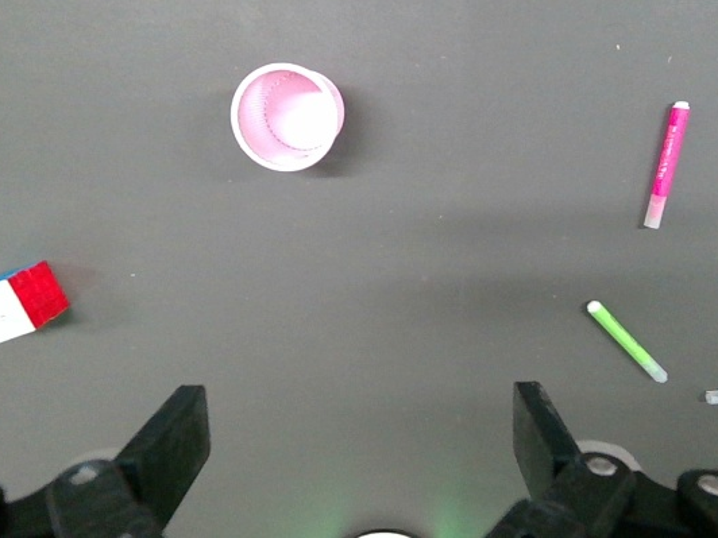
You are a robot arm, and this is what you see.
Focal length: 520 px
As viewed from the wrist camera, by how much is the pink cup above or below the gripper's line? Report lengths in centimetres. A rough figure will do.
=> up: 14 centimetres
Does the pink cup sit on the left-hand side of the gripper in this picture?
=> yes
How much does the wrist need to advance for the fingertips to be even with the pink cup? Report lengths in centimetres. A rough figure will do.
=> 38 centimetres
